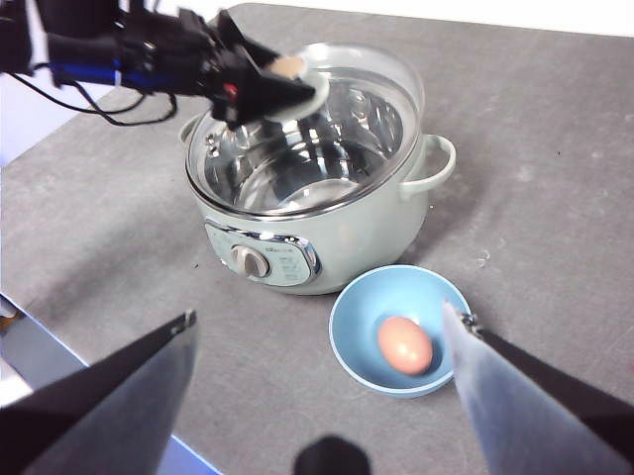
Question: How do I reposition the tool tip sideways and up or down so it's aimed at the egg at column 403, row 341? Give it in centimetres.
Answer: right 6.8, down 15.1

Question: How much lateral travel brings the tool tip in line with the blue bowl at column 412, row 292? Give it in centimetres.
Answer: right 8.3

Question: Tell me whether the jaws would still fall short of the egg at column 403, row 341 once pushed 10 centimeters along their axis. Reply YES or NO.
Answer: YES.

Question: In this image, is the lid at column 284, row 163 less than 60 centimeters from the tips of the fingers? Reply YES or NO.
Answer: YES.

Question: How much approach distance remains between the fingertips and the blue bowl? Give it in centimetres. Just the number.
Answer: 25.5

